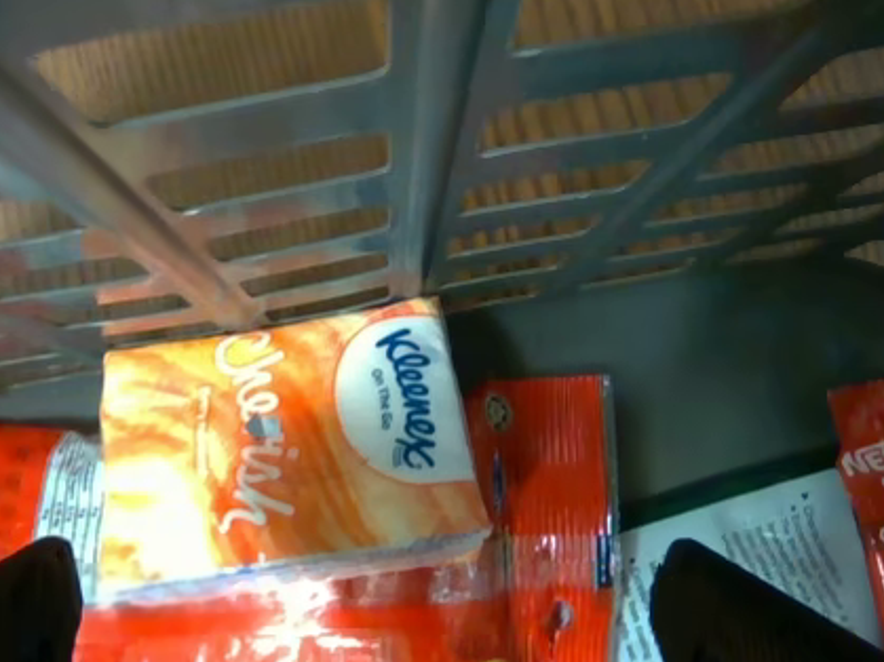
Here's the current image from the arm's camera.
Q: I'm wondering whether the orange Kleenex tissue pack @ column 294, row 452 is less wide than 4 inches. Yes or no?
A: yes
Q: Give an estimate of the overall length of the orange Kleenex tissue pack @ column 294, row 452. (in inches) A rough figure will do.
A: about 3 inches
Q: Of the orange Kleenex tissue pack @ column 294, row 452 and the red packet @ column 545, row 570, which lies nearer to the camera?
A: the orange Kleenex tissue pack
